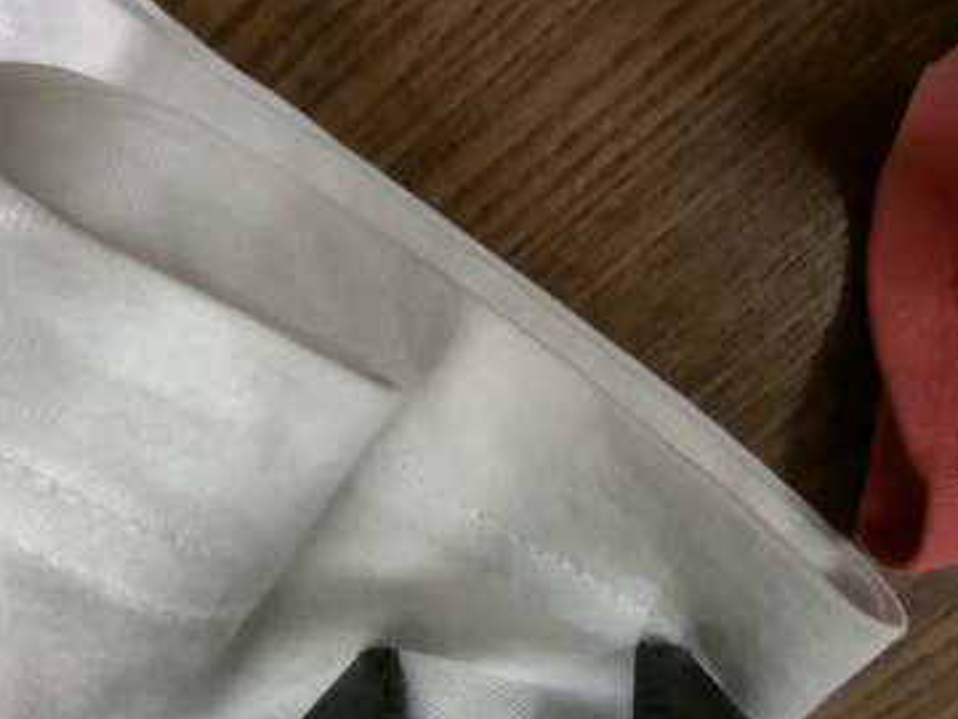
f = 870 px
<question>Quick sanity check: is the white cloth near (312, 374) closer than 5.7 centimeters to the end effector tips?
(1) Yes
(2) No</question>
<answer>1</answer>
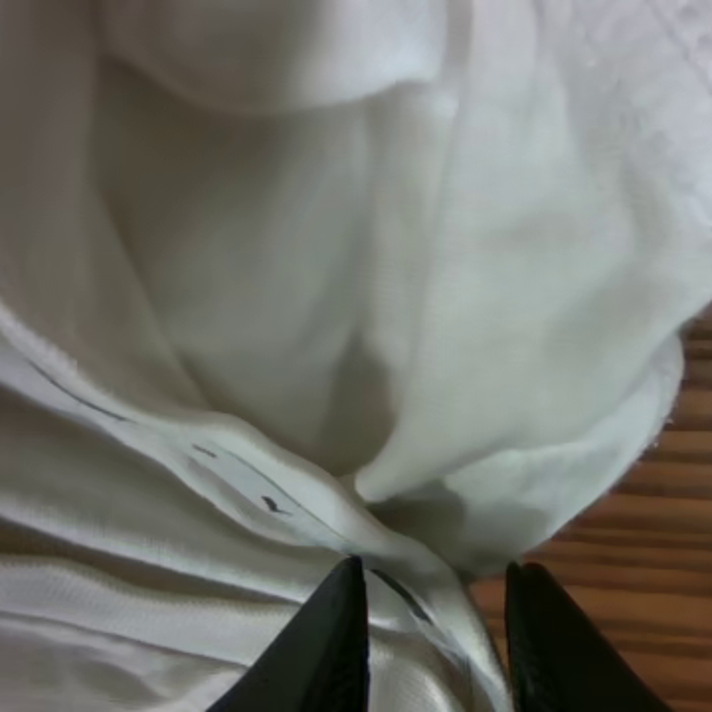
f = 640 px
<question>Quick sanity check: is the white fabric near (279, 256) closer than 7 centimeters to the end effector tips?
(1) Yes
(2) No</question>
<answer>1</answer>
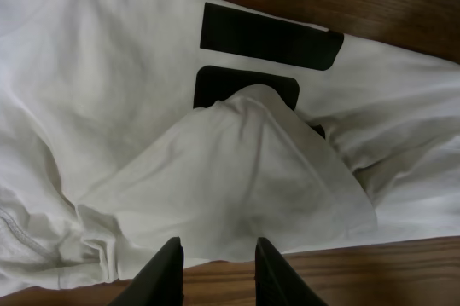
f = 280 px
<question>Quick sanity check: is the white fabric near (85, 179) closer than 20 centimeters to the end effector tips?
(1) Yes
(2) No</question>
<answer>1</answer>
